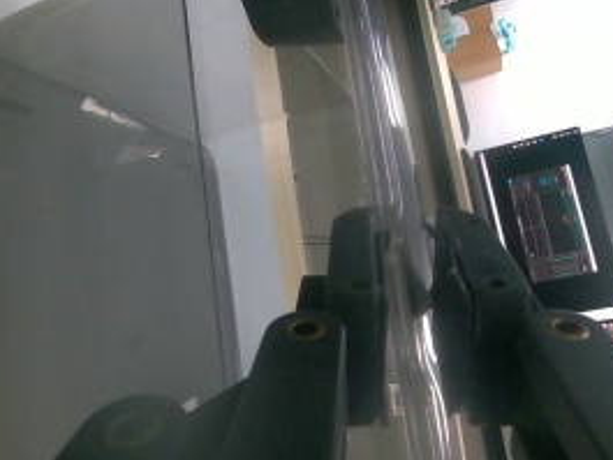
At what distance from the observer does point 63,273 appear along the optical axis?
0.673 ft

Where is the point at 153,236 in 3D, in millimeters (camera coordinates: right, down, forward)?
(-74, 3, 258)

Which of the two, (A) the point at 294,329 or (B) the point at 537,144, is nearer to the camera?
(A) the point at 294,329

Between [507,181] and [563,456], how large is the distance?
1.76 meters

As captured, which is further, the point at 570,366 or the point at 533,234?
the point at 533,234

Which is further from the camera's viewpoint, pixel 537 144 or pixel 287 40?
pixel 537 144

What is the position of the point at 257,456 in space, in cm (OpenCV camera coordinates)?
(-0.5, 2.2, 5.0)

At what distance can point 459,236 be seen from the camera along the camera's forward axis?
9.0 cm

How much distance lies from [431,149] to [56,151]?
3.069 ft

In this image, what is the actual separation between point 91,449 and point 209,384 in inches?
8.97

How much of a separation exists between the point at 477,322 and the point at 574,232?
1.73 metres

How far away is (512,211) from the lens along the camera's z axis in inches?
65.42

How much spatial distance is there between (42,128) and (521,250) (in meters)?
1.66

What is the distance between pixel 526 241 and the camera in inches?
64.29

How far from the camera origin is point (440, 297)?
0.09 meters

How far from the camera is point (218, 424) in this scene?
0.196 ft

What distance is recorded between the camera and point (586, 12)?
3.78 metres

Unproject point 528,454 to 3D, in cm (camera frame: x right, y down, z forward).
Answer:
(3.1, 3.1, 6.7)

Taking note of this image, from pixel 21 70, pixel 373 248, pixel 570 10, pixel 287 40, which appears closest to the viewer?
pixel 373 248

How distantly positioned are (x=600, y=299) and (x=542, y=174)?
448 mm

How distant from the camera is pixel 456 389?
0.269ft

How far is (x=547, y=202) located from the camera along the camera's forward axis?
1616mm

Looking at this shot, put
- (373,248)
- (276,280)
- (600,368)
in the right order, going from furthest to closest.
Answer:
(276,280) > (373,248) > (600,368)
